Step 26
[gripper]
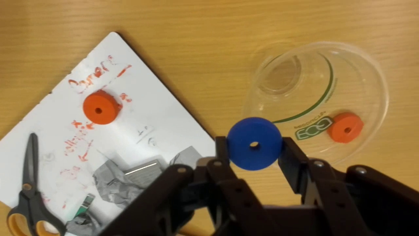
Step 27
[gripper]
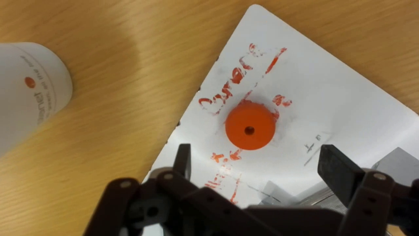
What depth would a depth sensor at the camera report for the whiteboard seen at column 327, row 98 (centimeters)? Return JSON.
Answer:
{"estimate_cm": 17.3}
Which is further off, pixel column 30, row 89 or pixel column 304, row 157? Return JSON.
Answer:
{"estimate": "pixel column 304, row 157"}
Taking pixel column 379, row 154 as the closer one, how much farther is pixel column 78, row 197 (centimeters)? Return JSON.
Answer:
{"estimate_cm": 7.4}
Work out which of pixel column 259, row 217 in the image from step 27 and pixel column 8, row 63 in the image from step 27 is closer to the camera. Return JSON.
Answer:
{"estimate": "pixel column 259, row 217 in the image from step 27"}
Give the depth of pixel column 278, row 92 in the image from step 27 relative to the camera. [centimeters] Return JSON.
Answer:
{"estimate_cm": 17.5}
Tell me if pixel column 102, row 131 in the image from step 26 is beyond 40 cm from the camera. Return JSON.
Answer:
{"estimate": false}
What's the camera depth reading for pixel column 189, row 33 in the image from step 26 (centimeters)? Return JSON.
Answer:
{"estimate_cm": 24.3}
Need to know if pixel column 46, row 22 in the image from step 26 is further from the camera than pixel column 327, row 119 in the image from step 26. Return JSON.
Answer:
{"estimate": false}
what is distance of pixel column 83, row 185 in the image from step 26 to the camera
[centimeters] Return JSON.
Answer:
{"estimate_cm": 32.7}
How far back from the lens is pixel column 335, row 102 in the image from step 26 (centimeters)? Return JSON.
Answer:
{"estimate_cm": 27.2}
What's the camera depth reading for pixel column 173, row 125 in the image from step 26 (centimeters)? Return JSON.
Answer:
{"estimate_cm": 28.3}
